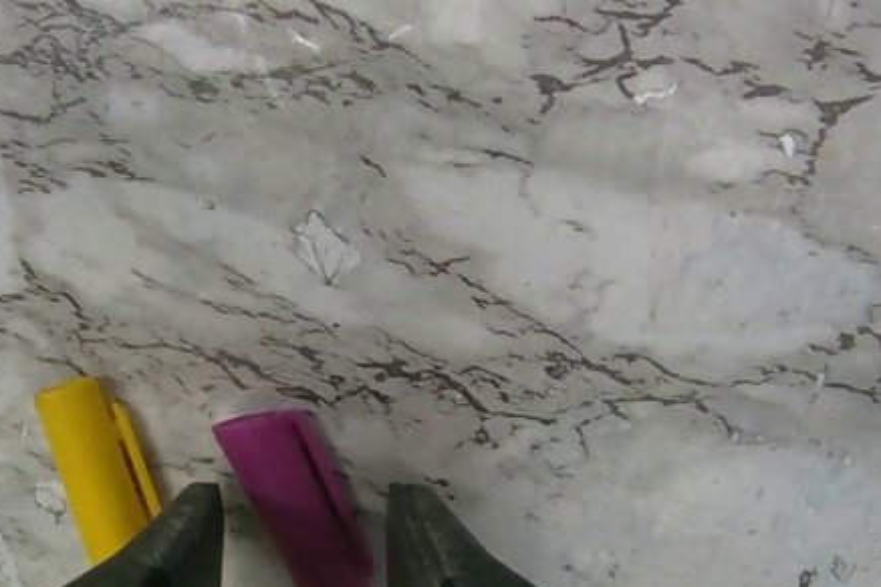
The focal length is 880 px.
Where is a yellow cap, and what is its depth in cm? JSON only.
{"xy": [111, 503], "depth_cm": 14.9}
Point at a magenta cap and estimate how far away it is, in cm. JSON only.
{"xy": [273, 446], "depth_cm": 14.4}
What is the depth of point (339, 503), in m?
0.151
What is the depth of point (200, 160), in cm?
14.3
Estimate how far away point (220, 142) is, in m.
0.142
